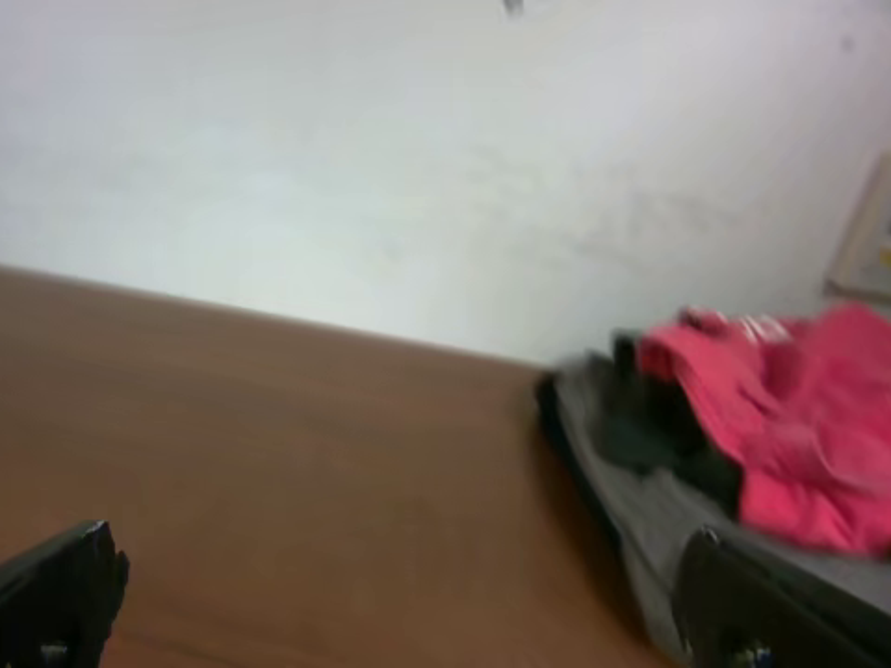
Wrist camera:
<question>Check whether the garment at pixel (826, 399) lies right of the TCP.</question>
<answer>yep</answer>
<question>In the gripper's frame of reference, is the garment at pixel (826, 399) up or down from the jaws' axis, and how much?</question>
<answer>Go 12.7 cm down.</answer>
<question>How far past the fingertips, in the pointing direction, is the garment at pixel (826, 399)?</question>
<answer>I'd say 26.0 cm.</answer>
